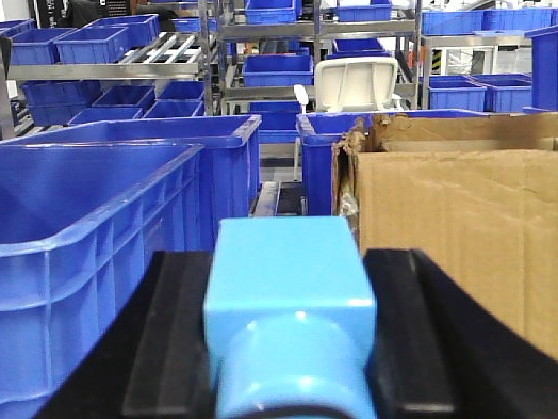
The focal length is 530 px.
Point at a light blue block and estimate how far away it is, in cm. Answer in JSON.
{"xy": [291, 302], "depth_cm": 8.9}
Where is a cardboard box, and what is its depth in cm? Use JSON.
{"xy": [518, 213], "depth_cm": 34.5}
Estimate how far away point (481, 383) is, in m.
0.073
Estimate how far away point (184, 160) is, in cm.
51.5
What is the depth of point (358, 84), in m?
2.329
